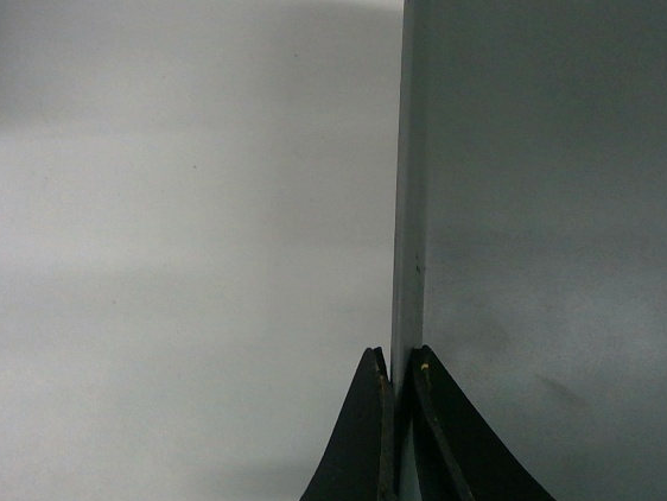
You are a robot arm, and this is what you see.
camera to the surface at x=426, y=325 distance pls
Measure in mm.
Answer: 114 millimeters.
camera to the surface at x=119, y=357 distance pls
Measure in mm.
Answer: 198 millimeters.
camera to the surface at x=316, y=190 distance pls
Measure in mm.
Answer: 226 millimeters.
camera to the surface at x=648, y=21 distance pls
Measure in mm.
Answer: 125 millimeters.
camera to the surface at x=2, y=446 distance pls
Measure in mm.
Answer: 191 millimeters.
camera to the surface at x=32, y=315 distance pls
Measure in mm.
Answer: 199 millimeters.
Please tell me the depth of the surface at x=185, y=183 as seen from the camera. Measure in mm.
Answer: About 220 millimeters.
